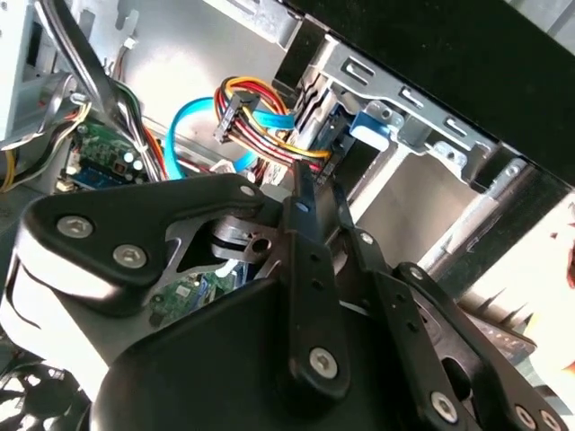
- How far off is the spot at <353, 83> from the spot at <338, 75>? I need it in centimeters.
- It comes to 0.6 cm.
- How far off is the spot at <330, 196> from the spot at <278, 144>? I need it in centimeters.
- It comes to 3.2 cm.
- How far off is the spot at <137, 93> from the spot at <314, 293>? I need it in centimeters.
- It comes to 28.0 cm.
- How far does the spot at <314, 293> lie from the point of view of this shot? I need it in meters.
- Roughly 0.080 m.
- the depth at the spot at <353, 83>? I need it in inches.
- Somewhere near 5.1 in.
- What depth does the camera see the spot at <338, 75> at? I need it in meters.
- It's roughly 0.129 m from the lens.
